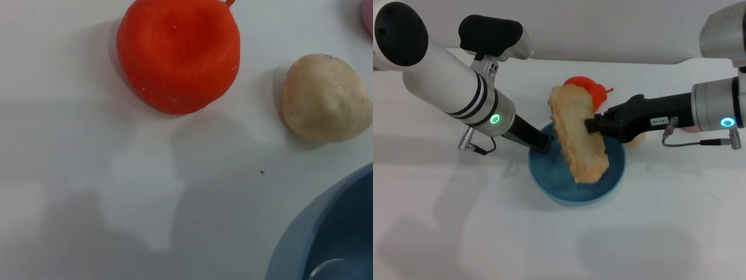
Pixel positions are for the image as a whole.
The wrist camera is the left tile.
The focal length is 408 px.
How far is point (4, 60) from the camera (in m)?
0.271
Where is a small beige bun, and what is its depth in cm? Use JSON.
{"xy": [326, 99], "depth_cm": 27.7}
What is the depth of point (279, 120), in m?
0.303
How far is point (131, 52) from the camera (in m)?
0.251
